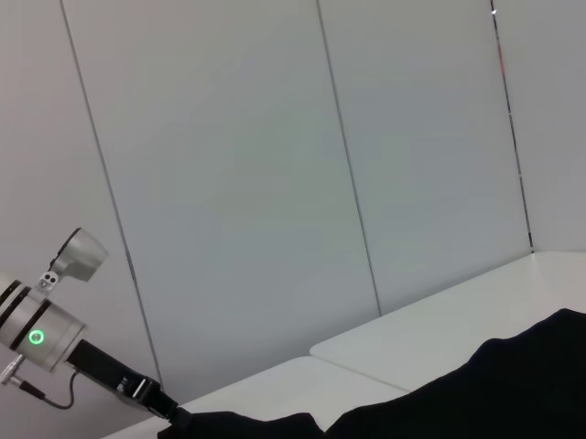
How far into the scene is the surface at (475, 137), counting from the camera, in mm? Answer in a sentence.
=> The surface at (475, 137) has a depth from the camera of 1081 mm.
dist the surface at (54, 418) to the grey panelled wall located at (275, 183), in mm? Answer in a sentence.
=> Measured in 3D, the distance from the surface at (54, 418) to the grey panelled wall located at (275, 183) is 466 mm.
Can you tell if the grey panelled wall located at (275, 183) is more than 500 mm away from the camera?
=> yes
